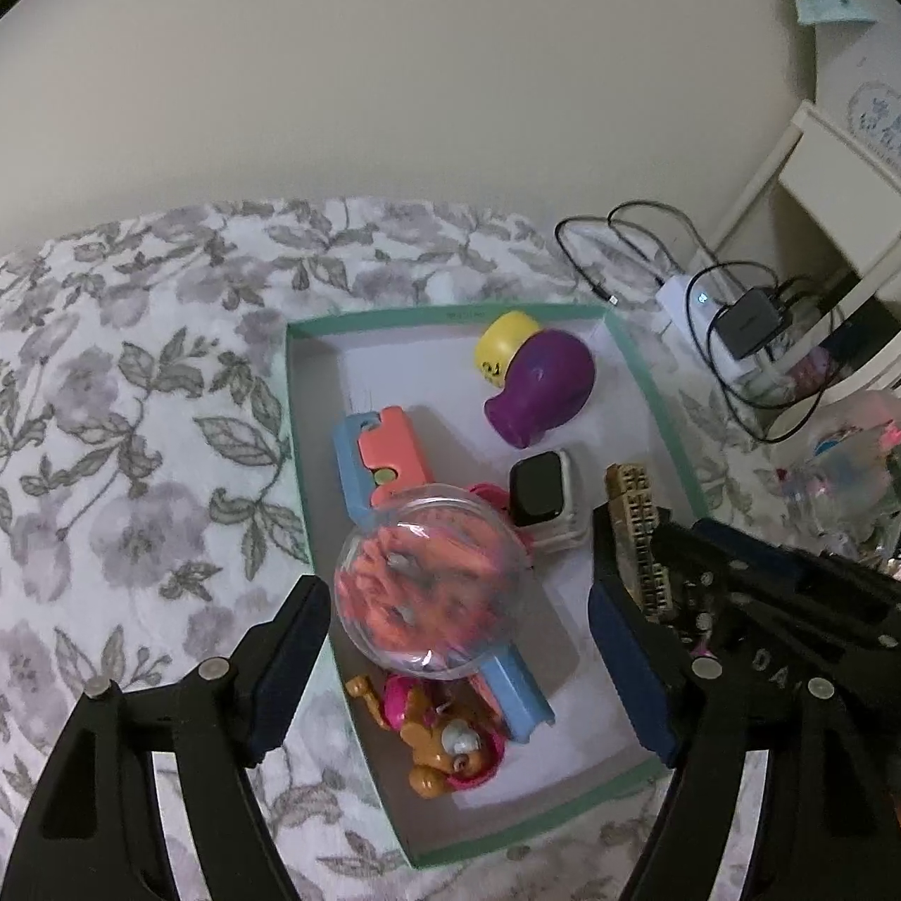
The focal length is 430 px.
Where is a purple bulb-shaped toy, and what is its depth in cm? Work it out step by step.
Position in the image: (550, 378)
Endpoints: (507, 368), (578, 412)
Span in pixels = sqrt((578 - 507)**2 + (412 - 368)**2) = 84 px
Real span ~ 4.7 cm
Distance = focal length * real span / span in pixels = 430 * 4.7 / 84 = 24.1 cm
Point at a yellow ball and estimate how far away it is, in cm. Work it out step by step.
Position in the image: (514, 327)
Endpoints: (482, 375), (523, 313)
Span in pixels = sqrt((523 - 482)**2 + (375 - 313)**2) = 74 px
Real span ~ 4.4 cm
Distance = focal length * real span / span in pixels = 430 * 4.4 / 74 = 25.6 cm
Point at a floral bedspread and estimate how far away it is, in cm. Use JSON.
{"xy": [96, 492], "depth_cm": 18.5}
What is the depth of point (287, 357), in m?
0.215
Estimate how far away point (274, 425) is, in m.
0.228
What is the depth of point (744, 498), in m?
0.292
